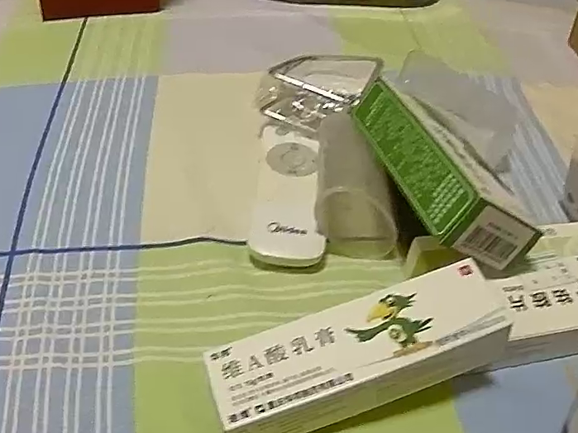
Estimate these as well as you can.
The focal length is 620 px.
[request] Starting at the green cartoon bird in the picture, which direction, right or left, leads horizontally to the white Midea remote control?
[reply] left
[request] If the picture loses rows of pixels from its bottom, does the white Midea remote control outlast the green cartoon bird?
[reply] yes
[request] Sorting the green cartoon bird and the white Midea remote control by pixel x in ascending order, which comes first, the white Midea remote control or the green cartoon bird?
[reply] the white Midea remote control
